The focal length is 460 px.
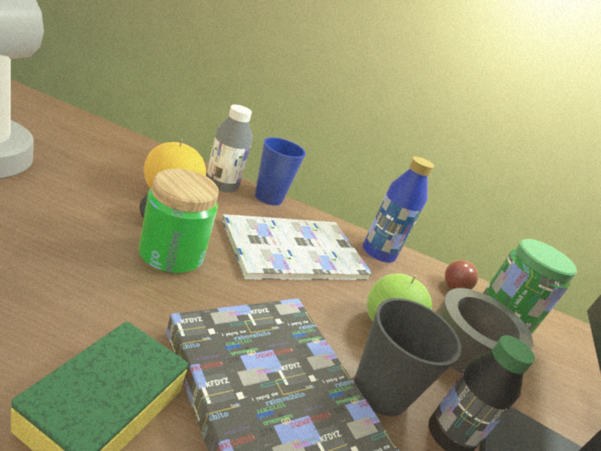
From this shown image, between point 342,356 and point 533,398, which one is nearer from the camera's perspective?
point 342,356

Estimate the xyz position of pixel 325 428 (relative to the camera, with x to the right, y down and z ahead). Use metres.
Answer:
(0.020, 0.163, 0.370)

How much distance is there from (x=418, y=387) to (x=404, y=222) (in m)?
0.28

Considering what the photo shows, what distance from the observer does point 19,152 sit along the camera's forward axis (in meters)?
0.55

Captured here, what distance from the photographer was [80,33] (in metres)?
1.05

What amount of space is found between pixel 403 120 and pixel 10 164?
699 millimetres

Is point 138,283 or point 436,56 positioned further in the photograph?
point 436,56

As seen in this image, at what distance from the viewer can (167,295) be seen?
47.4 centimetres

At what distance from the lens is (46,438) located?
29.5 cm

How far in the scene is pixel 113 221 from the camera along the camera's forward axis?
54.9cm

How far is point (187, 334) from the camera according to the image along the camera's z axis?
0.41m

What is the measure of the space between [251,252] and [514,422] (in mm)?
337

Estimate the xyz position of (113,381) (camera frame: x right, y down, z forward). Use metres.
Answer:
(-0.136, 0.113, 0.335)

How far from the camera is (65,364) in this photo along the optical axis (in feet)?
1.10

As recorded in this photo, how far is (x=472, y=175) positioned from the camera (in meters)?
0.96

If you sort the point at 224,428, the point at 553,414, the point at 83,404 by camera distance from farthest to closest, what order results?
the point at 553,414
the point at 224,428
the point at 83,404

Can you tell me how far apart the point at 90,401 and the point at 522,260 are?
493 millimetres
